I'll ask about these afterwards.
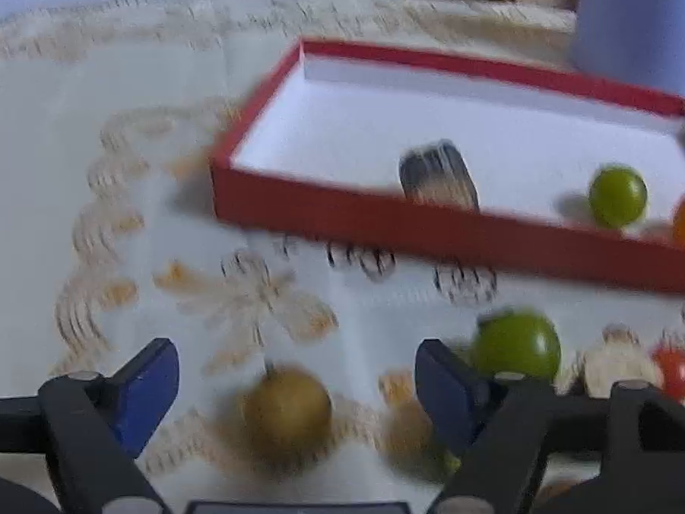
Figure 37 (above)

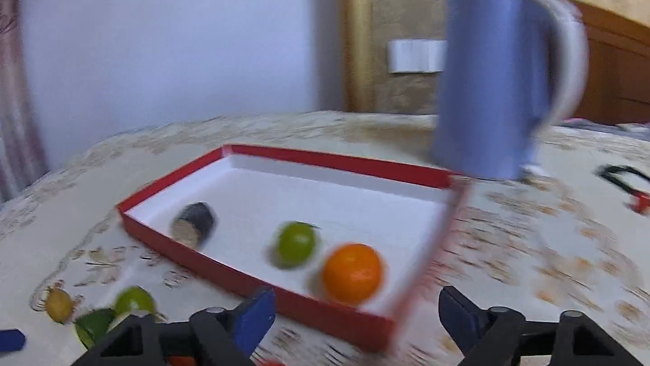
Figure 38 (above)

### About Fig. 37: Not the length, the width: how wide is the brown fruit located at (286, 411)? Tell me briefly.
Probably around 0.028 m.

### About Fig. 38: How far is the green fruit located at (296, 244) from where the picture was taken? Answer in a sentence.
It's 0.249 m away.

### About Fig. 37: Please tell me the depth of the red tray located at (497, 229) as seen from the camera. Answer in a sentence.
I'd estimate 0.237 m.

